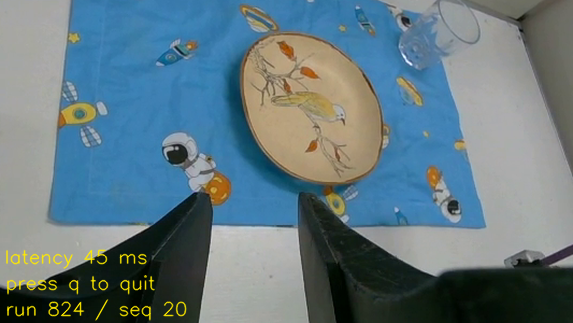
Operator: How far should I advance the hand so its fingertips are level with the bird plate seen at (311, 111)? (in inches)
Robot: 10.8 in
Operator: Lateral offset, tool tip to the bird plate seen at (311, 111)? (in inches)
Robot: Right by 2.3 in
